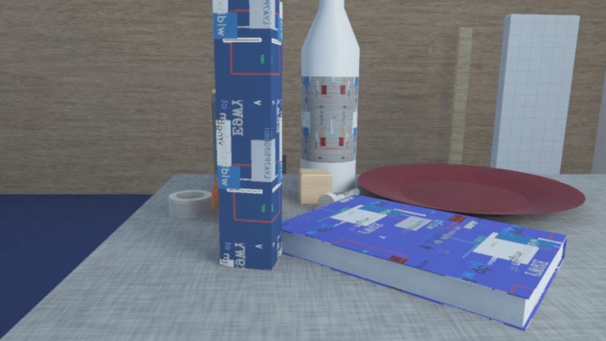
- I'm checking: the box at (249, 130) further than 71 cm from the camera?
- No
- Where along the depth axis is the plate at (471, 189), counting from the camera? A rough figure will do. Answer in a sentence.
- The plate at (471, 189) sits about 60 cm away.
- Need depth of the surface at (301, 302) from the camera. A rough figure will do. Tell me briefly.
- 31 cm.
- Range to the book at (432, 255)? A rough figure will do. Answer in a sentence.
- The book at (432, 255) sits about 33 cm away.
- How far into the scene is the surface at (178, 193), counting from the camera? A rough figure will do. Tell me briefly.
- 51 cm.
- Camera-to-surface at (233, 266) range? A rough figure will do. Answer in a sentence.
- Its depth is about 36 cm.
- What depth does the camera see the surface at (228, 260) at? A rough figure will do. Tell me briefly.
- Roughly 36 cm.
